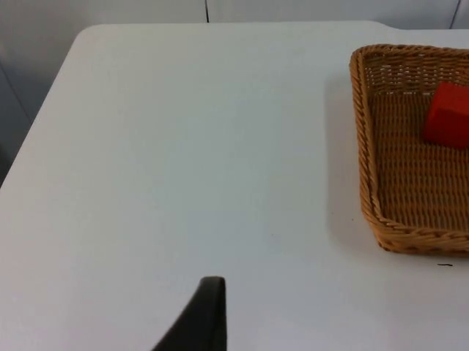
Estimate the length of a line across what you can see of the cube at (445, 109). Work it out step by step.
Actual size: about 7.1 cm
Edges: (445, 82), (445, 145)
Apparent size = 145 - 82 = 63 px
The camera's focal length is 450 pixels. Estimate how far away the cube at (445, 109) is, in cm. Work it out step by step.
Distance from the camera = focal length * actual size / apparent size = 450 * 7.1 / 63 = 50.7 cm
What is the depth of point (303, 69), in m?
0.649
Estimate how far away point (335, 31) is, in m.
0.710
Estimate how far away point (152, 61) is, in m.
0.676
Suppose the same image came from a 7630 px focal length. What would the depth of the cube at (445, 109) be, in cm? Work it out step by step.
Distance from the camera = focal length * actual size / apparent size = 7630 * 7.1 / 63 = 859.9 cm
